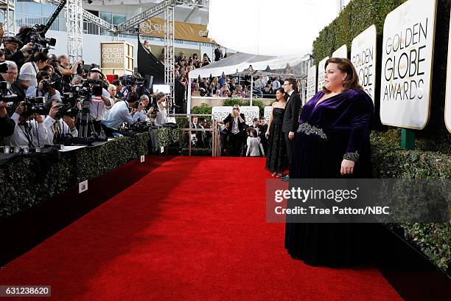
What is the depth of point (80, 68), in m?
6.95
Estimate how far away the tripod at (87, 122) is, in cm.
537.9
